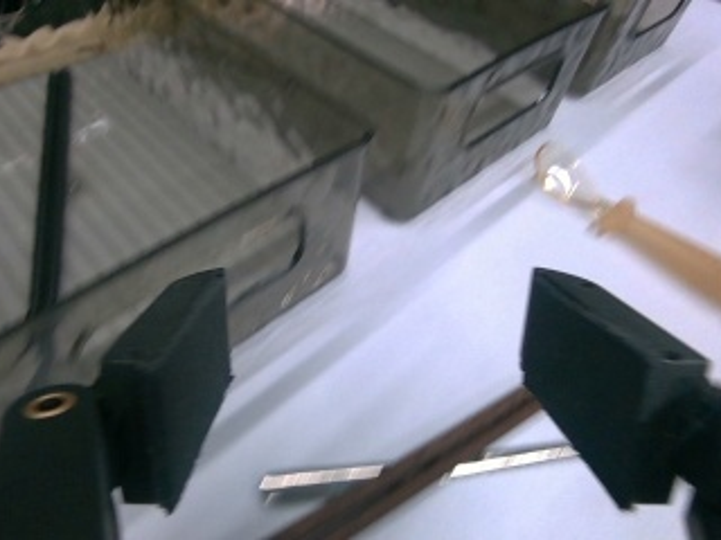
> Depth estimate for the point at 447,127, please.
217 mm
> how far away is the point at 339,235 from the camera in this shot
203 mm
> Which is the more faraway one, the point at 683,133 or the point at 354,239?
the point at 683,133
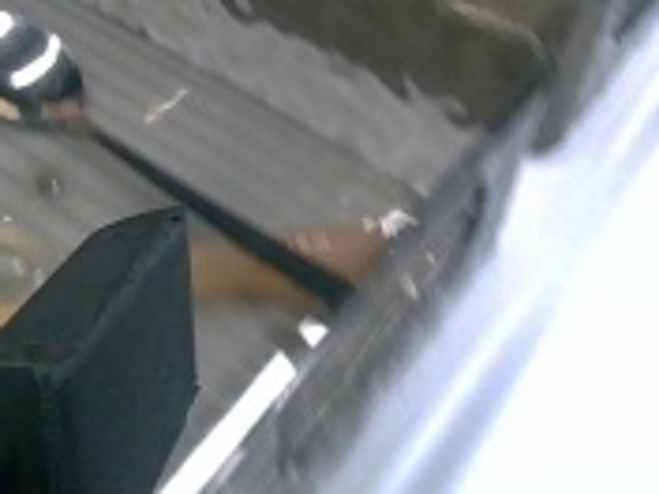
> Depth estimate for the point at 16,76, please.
293 mm
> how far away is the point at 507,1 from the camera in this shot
249 mm
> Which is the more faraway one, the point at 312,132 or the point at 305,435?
the point at 312,132
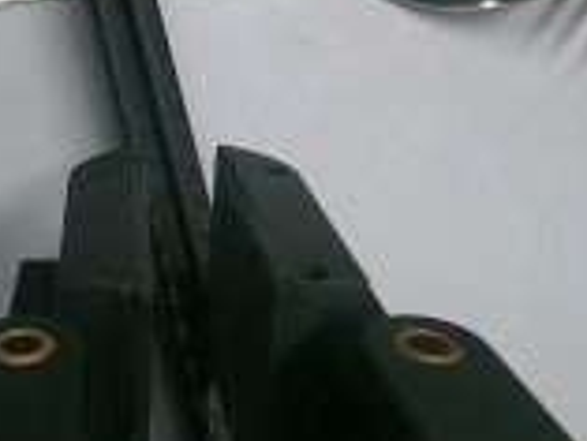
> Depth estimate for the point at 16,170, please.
120 mm
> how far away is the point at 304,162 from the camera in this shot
142 mm
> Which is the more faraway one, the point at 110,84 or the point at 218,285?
the point at 110,84
